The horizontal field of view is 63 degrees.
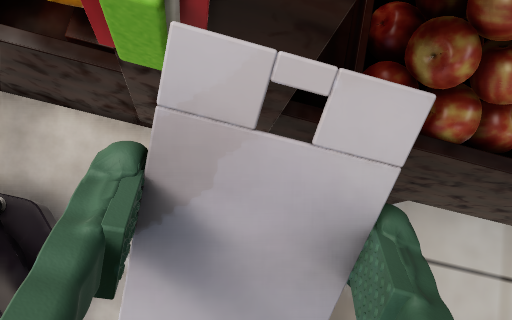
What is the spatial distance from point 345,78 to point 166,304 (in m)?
0.093

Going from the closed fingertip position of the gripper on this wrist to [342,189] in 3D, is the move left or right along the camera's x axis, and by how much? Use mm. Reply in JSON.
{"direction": "right", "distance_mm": 26}

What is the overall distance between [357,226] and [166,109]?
65 millimetres

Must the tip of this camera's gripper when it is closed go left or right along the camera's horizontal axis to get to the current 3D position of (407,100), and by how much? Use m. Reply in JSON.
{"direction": "right", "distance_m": 0.040}

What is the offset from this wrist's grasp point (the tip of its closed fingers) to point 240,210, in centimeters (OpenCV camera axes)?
(-0.4, -0.3, -1.2)

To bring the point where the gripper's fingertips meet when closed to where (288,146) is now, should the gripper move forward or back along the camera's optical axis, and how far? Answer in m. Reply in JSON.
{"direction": "back", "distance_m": 0.021}

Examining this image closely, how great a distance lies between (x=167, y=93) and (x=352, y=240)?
0.070 m

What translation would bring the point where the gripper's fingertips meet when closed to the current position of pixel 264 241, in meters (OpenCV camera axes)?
(0.004, 0.007, -0.007)

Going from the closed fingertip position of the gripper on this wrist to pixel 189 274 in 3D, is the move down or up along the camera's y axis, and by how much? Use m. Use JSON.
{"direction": "down", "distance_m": 0.019}

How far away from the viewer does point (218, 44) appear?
4.00 inches

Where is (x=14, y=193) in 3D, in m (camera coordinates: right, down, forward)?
(-0.337, 0.047, 0.579)

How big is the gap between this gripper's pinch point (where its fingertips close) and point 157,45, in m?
0.148

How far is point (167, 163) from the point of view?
0.116 m

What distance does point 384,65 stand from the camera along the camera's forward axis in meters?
0.496

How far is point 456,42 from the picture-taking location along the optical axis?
1.455ft

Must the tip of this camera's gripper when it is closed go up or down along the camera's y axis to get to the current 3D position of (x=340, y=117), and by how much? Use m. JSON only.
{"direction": "up", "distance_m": 0.029}

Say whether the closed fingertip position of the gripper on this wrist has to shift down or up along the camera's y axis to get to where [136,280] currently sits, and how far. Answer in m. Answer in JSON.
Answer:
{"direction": "down", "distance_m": 0.021}

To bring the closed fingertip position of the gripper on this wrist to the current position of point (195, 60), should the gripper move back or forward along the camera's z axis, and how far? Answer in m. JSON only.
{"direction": "back", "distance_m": 0.031}

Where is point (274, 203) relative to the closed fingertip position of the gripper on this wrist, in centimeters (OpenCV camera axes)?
(0.6, -0.5, -1.3)

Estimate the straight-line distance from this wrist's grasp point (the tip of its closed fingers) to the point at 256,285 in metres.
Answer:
0.023
